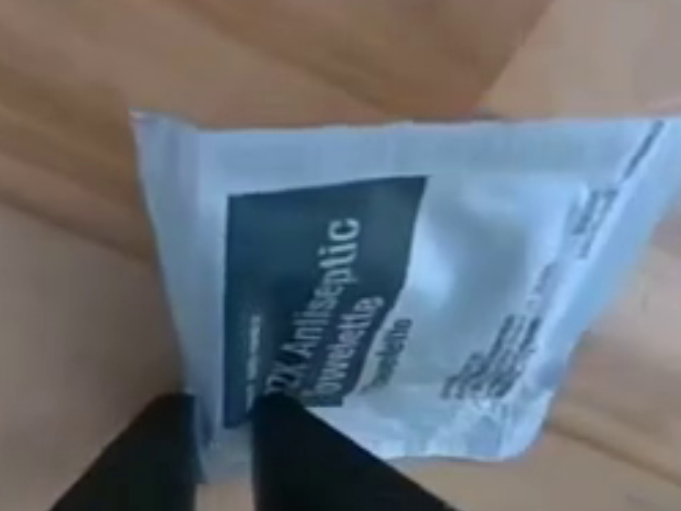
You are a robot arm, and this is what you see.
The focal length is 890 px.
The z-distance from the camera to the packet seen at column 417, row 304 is 4.0 inches.
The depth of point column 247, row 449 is 4.4 inches.
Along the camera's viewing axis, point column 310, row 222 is 3.6 inches out.
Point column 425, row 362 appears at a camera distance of 4.3 inches.
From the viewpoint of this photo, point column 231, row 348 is 3.8 inches away.
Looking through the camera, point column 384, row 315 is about 4.0 inches away.
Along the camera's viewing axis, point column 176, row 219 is 3.5 inches out.
